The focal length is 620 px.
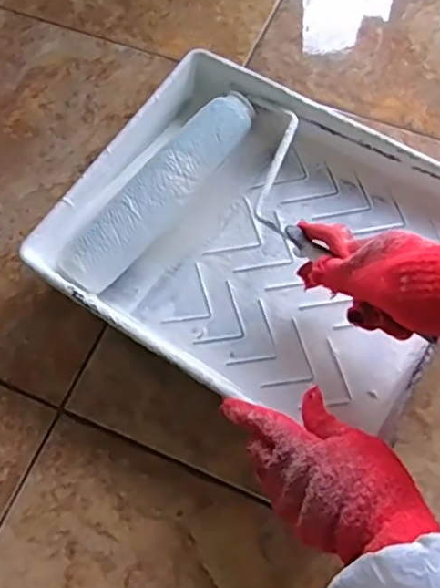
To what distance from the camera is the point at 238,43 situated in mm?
715

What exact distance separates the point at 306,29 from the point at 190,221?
0.959 feet

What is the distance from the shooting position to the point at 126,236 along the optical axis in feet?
1.885

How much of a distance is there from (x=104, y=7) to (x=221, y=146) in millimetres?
303

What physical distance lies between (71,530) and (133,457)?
74 mm

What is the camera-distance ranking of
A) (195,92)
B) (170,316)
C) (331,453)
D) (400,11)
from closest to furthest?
1. (331,453)
2. (170,316)
3. (195,92)
4. (400,11)

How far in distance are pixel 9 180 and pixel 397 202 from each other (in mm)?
410

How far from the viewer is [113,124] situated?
0.685 metres

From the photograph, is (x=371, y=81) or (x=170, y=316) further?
(x=371, y=81)

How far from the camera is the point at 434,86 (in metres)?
0.663

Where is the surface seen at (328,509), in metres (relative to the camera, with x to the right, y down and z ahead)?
(0.073, 0.142, 0.429)

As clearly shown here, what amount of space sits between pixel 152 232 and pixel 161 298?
2.45 inches

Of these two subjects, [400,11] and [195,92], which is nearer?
[195,92]

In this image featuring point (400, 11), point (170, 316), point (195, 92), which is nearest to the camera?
point (170, 316)

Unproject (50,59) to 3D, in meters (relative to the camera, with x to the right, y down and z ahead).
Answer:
(-0.204, -0.284, 0.728)

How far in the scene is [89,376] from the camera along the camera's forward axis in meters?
0.586

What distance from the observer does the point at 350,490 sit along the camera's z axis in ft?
1.389

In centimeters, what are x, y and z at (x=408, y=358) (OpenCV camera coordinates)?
(16.0, 5.3, 52.2)

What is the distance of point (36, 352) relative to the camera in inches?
23.62

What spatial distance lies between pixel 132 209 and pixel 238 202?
0.352 ft

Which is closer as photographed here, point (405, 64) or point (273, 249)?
point (273, 249)

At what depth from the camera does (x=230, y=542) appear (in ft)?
1.741

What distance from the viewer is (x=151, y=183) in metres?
0.578
